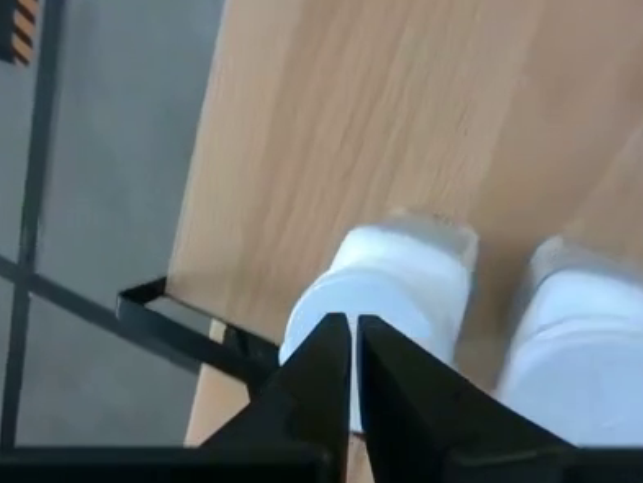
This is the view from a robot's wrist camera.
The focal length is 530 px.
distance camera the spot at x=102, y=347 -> Around 154.6 cm.
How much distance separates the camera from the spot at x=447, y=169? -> I'd estimate 18.9 cm.
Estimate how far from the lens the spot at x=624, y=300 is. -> I'd say 13.1 cm.
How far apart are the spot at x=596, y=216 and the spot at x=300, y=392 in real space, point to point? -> Just about 14.4 cm.
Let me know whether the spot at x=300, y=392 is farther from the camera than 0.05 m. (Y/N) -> Y
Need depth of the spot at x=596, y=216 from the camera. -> That's 17.6 cm.
